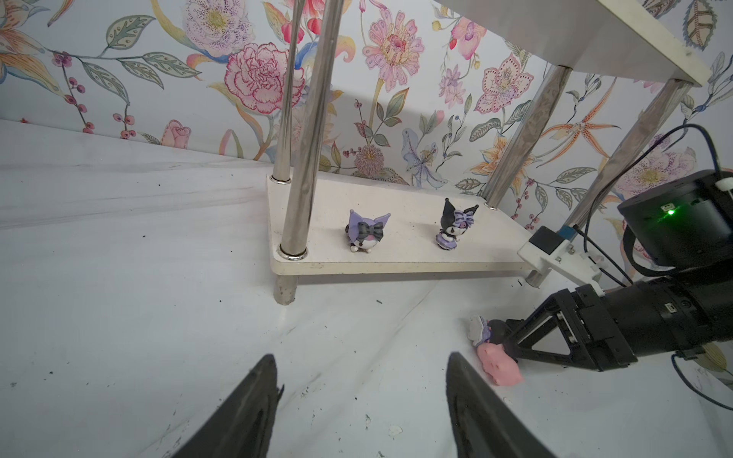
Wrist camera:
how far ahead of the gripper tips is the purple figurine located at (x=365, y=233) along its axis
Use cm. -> around 17.5 centimeters
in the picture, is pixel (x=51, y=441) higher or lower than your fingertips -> lower
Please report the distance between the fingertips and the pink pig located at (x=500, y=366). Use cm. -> around 25.6 centimeters
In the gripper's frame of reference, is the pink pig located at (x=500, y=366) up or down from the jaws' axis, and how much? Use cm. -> down 16.8 centimeters
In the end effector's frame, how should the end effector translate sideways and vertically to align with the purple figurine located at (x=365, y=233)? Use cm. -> right 0.5 centimeters, down 4.2 centimeters
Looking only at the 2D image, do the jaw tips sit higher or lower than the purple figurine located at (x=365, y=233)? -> lower
